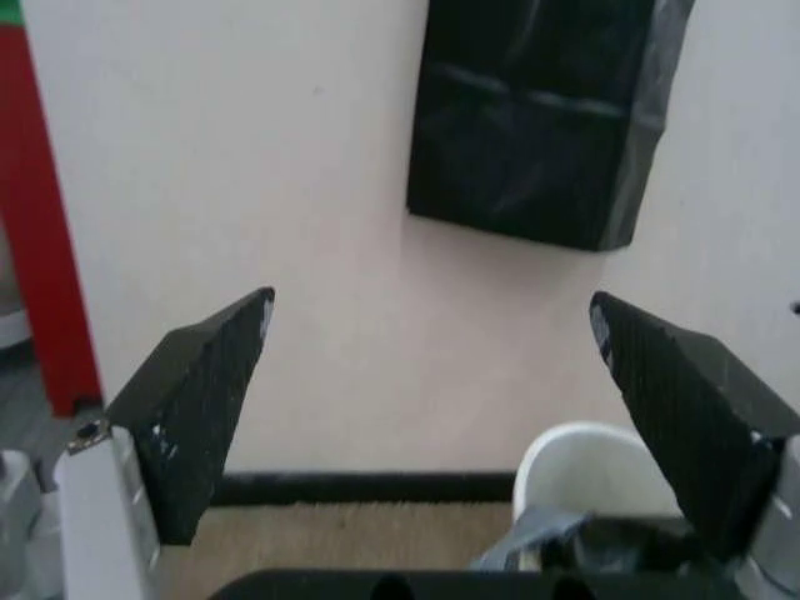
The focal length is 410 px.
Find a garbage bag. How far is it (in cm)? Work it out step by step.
Position in the image: (543, 94)
Opposite edges: (418, 94), (662, 128)
Apparent span = √((662 − 418)² + (128 − 94)²) = 246 px
Real span ≈ 28.9 cm
Depth = focal length × real span ÷ apparent span = 410 × 28.9 ÷ 246 = 48.2 cm
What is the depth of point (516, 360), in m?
0.63
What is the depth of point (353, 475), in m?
0.68
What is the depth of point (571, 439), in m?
0.48
